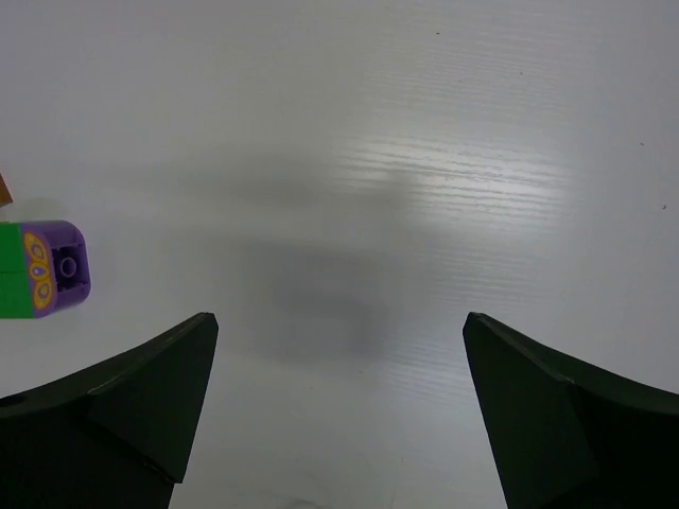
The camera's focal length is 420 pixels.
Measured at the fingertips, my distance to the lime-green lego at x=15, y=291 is 246 millimeters.
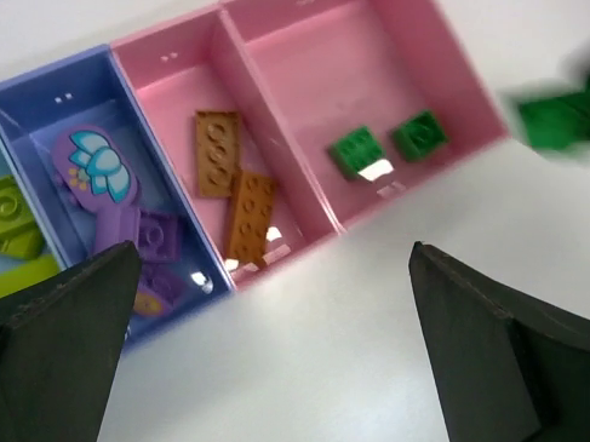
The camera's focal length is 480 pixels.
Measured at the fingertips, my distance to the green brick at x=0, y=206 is 216 millimeters.
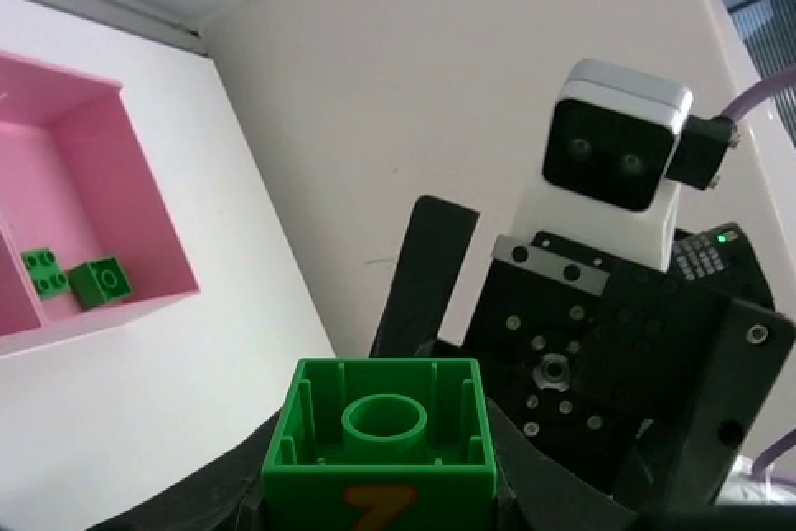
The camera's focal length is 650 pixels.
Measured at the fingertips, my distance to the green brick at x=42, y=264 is 369 millimeters.
